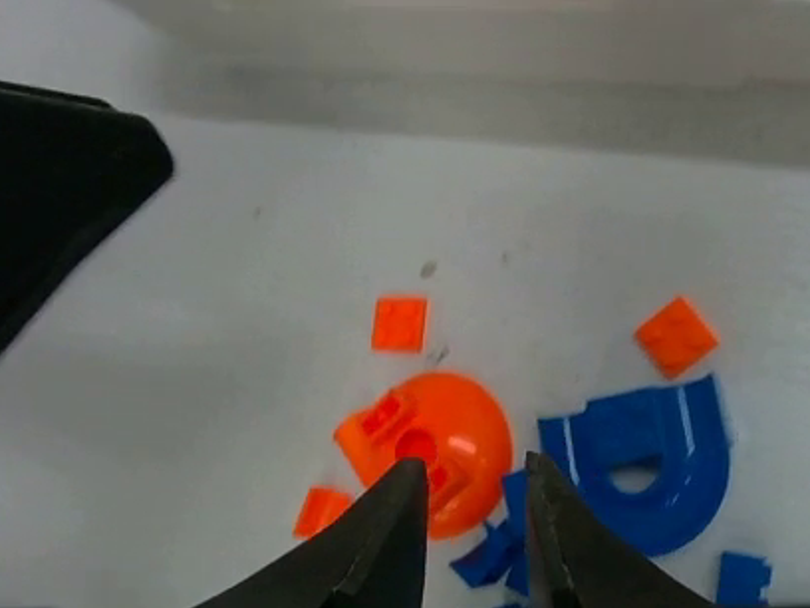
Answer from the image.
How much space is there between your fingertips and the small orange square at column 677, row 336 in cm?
7.8 cm.
